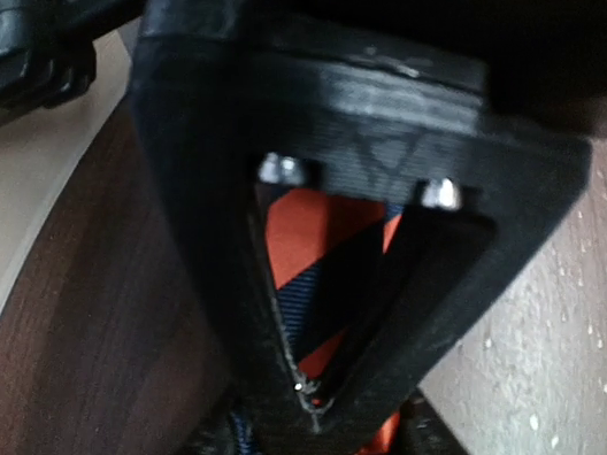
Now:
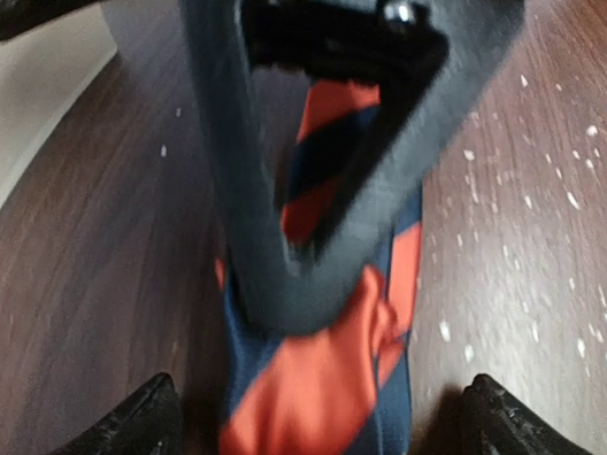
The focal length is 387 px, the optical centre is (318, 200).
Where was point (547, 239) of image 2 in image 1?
out of view
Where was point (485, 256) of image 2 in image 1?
[572, 339]
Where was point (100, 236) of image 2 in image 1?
[145, 326]
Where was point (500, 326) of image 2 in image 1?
[583, 411]
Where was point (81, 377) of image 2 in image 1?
out of view
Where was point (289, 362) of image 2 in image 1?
out of view
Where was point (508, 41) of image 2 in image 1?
moved
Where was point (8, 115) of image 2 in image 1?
[14, 172]
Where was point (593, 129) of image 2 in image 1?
out of view
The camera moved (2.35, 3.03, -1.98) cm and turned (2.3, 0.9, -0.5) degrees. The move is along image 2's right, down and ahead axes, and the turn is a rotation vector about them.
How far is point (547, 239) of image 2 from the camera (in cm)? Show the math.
Match in image 1: out of view, so can't triangulate
Depth by eye ≈ 12.0 cm
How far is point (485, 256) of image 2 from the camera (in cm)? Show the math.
Match in image 1: (572, 339)
Lens distortion: too large to triangulate
Depth by eye ≈ 11.9 cm
